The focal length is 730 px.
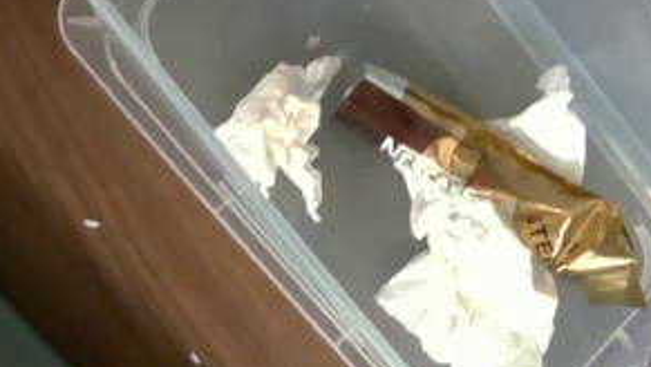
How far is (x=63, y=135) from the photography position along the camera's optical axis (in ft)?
1.069

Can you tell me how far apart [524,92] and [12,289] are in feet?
0.882

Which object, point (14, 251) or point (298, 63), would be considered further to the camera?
point (298, 63)

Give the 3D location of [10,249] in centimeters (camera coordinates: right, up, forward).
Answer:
(-14.0, -2.9, 31.6)

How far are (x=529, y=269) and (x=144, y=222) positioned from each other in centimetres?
17.9

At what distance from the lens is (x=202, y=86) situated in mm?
342

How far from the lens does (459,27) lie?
37.8 cm

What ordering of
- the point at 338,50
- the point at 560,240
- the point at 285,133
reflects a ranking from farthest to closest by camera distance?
the point at 338,50 > the point at 560,240 > the point at 285,133

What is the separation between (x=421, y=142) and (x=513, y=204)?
5.2 cm

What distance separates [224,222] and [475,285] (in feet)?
0.396

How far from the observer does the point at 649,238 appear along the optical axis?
395 millimetres

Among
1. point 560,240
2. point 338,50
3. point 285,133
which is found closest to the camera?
point 285,133

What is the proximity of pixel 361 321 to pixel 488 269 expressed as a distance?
10.8 cm

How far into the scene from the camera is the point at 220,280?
1.110 feet

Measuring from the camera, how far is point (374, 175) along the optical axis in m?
0.356

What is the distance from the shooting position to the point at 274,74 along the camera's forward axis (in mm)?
328

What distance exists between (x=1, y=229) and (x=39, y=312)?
0.132 feet

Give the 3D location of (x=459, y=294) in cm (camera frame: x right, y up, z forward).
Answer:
(6.3, -5.2, 34.2)

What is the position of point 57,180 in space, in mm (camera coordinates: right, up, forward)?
(-121, 1, 324)

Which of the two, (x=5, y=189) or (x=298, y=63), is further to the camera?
(x=298, y=63)

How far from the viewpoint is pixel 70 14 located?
1.080ft

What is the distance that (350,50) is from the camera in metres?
0.362
